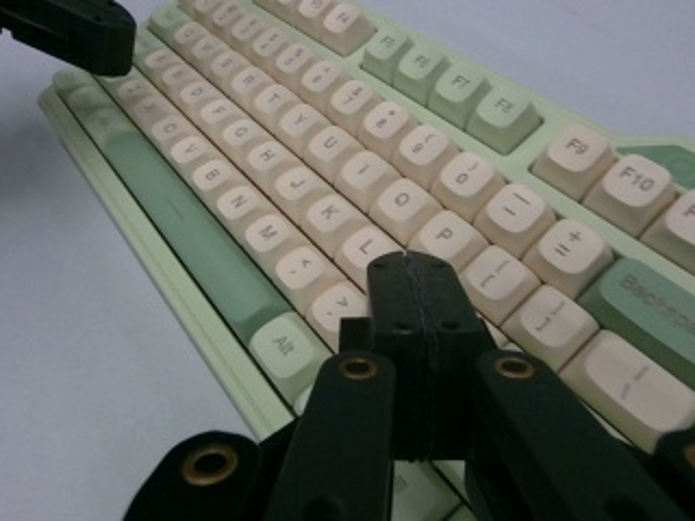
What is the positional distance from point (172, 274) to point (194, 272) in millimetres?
10

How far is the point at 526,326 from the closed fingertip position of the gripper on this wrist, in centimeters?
3.6

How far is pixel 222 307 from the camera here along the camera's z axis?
0.15 m

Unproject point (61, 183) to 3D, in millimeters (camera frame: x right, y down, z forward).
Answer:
(-140, -38, 235)

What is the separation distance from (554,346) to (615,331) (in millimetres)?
16

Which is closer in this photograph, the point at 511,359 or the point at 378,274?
the point at 511,359

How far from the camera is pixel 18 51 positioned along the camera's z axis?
12.51 inches

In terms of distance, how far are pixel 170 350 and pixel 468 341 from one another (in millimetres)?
131

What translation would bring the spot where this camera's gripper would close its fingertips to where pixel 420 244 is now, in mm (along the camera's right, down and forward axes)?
(9, -11, 29)

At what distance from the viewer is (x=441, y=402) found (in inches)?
2.86

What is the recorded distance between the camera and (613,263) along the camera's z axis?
12.4cm

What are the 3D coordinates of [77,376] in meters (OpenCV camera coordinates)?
(-0.098, 0.042, 0.175)

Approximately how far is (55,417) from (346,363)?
147mm

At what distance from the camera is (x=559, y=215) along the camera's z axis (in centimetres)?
13.6

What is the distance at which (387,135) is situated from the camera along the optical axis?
161mm

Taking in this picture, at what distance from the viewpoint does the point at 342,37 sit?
0.638 ft

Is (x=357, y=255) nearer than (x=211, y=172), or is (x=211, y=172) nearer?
(x=357, y=255)

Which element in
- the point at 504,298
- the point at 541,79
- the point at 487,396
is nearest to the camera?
the point at 487,396

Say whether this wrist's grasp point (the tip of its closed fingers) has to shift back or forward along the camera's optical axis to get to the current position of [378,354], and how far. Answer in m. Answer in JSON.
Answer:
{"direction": "back", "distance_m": 0.040}

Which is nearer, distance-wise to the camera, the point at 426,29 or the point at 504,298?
the point at 504,298

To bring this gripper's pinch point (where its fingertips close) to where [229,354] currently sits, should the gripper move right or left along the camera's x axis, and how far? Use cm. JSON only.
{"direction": "left", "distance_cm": 4.8}

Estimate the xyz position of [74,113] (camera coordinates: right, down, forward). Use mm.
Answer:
(-125, -68, 221)

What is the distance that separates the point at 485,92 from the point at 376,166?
0.04m

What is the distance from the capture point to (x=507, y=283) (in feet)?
0.41

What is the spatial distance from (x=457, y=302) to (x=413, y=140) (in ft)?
0.29

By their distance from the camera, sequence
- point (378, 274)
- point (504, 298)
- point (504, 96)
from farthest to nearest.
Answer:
point (504, 96) > point (504, 298) > point (378, 274)

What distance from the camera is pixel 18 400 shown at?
17.5cm
